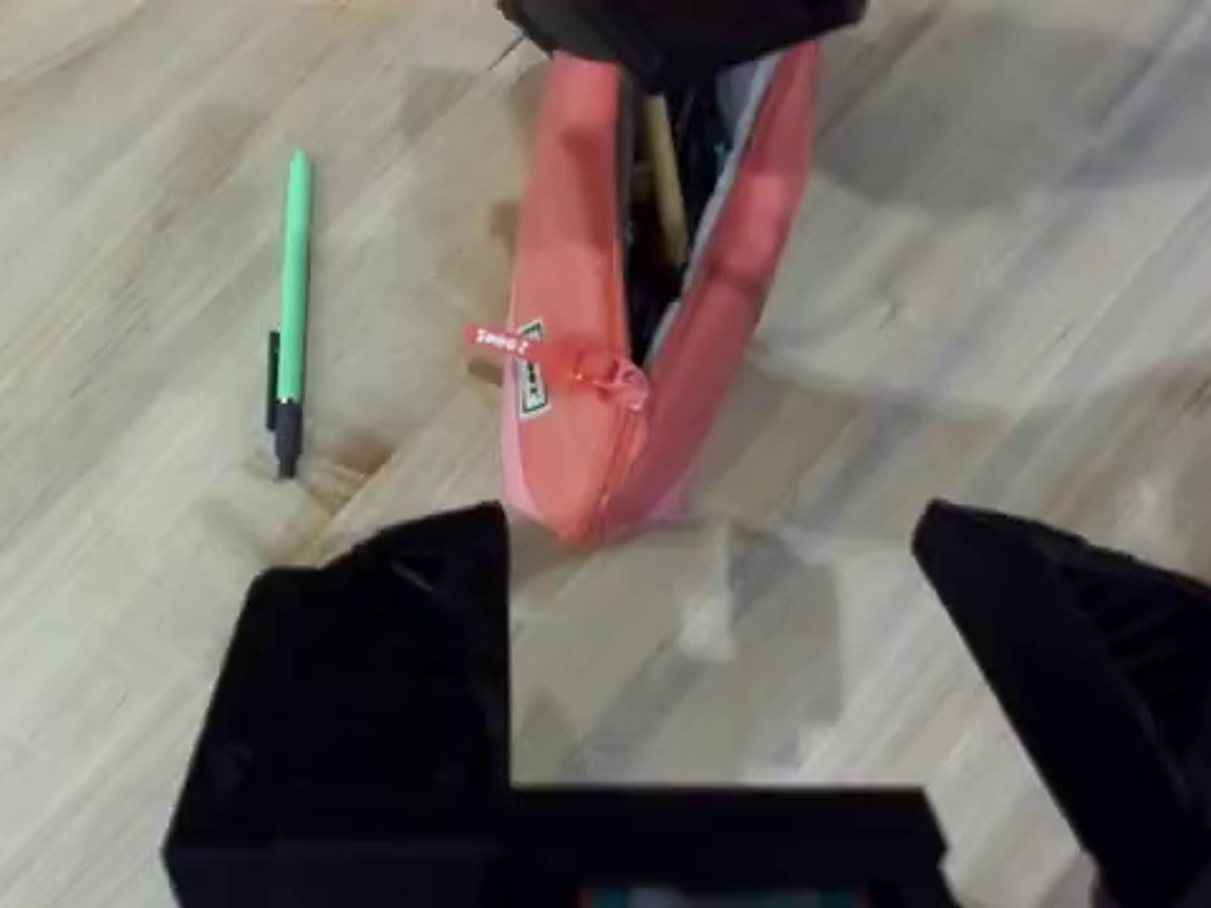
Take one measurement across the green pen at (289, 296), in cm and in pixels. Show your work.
Real span ≈ 14.5 cm
Opposite edges: (282, 477), (295, 152)
Span in pixels = √((295 − 282)² + (477 − 152)²) = 325 px
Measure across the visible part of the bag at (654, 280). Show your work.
Real span ≈ 10.3 cm
Opposite edges: (519, 239), (760, 313)
Span in pixels = √((760 − 519)² + (313 − 239)²) = 252 px
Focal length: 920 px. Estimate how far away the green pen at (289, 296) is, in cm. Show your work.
Distance = focal length × real span / span in pixels = 920 × 14.5 / 325 = 41.0 cm
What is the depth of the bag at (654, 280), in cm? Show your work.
Distance = focal length × real span / span in pixels = 920 × 10.3 / 252 = 37.6 cm
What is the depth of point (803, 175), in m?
0.344
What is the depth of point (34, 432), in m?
0.391
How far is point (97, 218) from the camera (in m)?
0.406
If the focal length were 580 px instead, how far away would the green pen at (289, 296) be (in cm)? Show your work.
Distance = focal length × real span / span in pixels = 580 × 14.5 / 325 = 25.9 cm
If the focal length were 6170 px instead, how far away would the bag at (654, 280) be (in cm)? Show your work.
Distance = focal length × real span / span in pixels = 6170 × 10.3 / 252 = 252.2 cm
